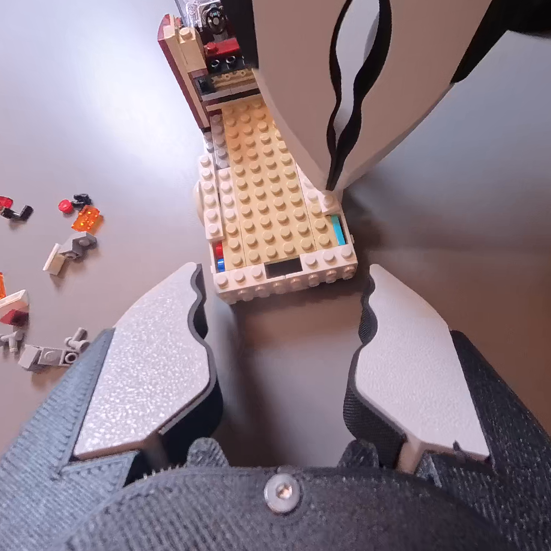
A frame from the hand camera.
(1) Camera-to-spot at (x=481, y=279) range in cm? Digits only.
Solution: 13.9
(2) If I'm looking through this camera, how far away is the spot at (x=501, y=289) in cm? Digits only.
Solution: 13.6
(3) Which is at a greater distance from the camera, the spot at (x=336, y=276) or the spot at (x=308, y=148)?
Solution: spot at (x=336, y=276)
